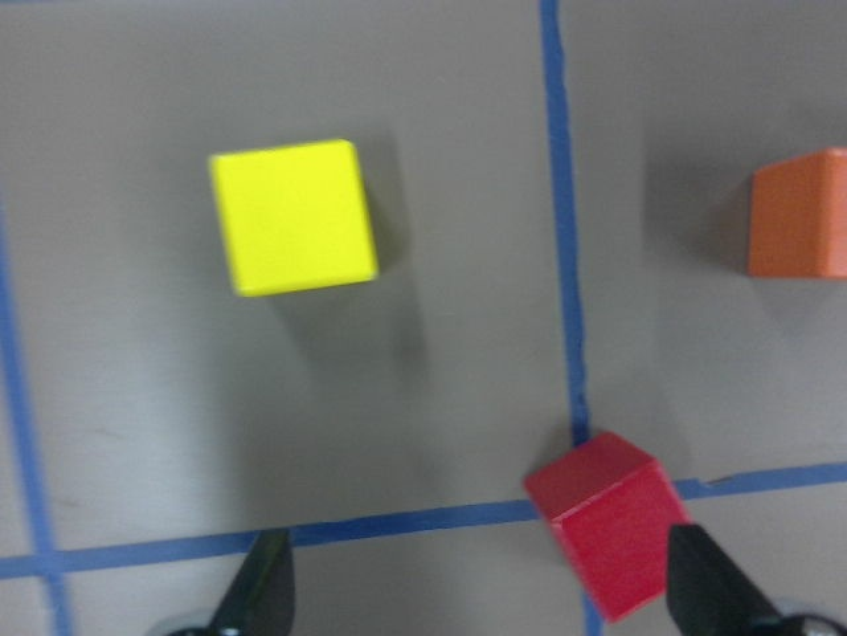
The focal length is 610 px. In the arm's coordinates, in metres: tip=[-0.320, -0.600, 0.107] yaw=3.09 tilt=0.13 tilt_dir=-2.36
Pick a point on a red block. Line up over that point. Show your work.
Red block: at (610, 504)
Spot straight below the gripper: (435, 445)
Gap right in the picture: about 0.063 m
Gap up in the picture: about -0.015 m
Picture right, in the arm's axes = (cos(yaw), sin(yaw)) = (cos(3.09), sin(3.09)) = (-0.999, 0.052)
Picture up, in the arm's axes = (-sin(yaw), cos(yaw)) = (-0.052, -0.999)
Move = gap right * picture right + gap up * picture up = 0.063 * (-0.999, 0.052) + (-0.015) * (-0.052, -0.999) = (-0.062, 0.018) m
Goal = tip + move = (-0.320, -0.600) + (-0.062, 0.018) = (-0.382, -0.582) m
Distance to move = sqrt((-0.062)^2 + 0.018^2) = 0.065 m
Already lined up (within 0.02 m)? 0.065 >= 0.02, so no
